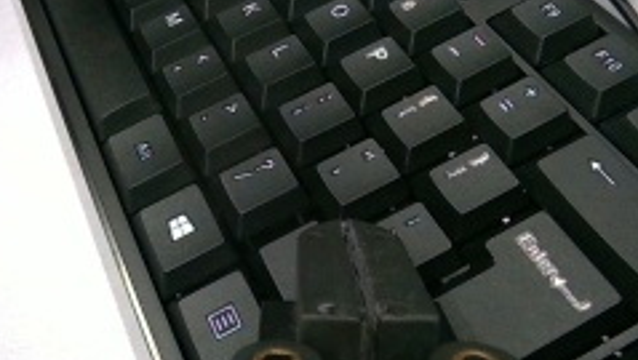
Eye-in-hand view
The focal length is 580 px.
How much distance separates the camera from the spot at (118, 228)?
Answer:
12.8 cm
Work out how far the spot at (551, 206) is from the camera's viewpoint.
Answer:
11.8 cm
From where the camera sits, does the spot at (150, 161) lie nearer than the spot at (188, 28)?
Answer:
yes
